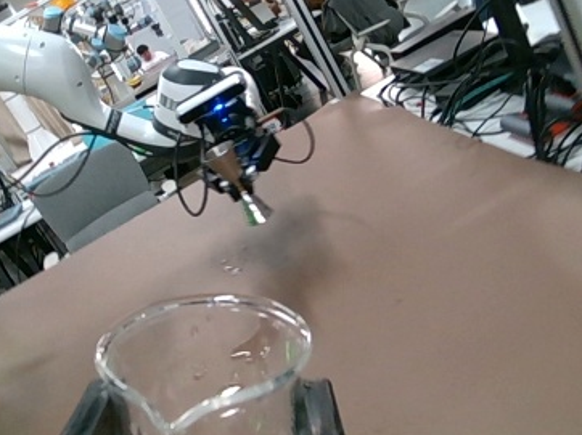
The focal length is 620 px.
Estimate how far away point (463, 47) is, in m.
1.34
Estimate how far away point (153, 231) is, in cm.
146.8
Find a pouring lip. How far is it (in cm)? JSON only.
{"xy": [261, 305], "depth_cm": 17.5}
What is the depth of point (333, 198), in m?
1.08
